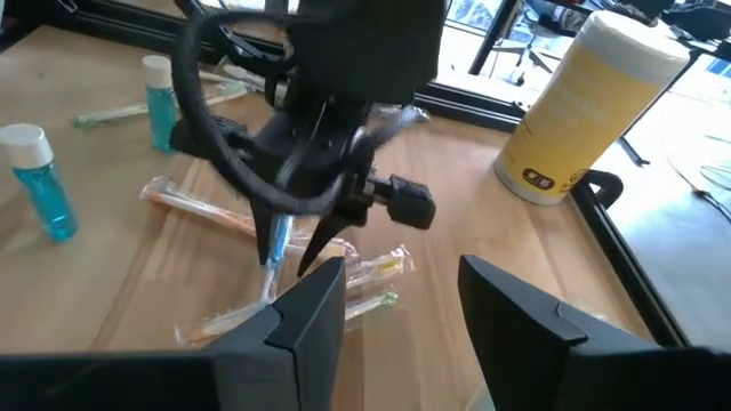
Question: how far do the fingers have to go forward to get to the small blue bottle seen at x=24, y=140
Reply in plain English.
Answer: The axial distance from the jaws to the small blue bottle seen at x=24, y=140 is 5.2 inches.

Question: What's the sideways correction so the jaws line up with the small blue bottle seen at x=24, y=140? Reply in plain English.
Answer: The side offset from the fingertips to the small blue bottle seen at x=24, y=140 works out to 9.0 inches left.

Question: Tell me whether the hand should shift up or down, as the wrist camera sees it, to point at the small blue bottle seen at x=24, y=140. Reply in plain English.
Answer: In the camera picture, the vertical way to aim at the small blue bottle seen at x=24, y=140 is up.

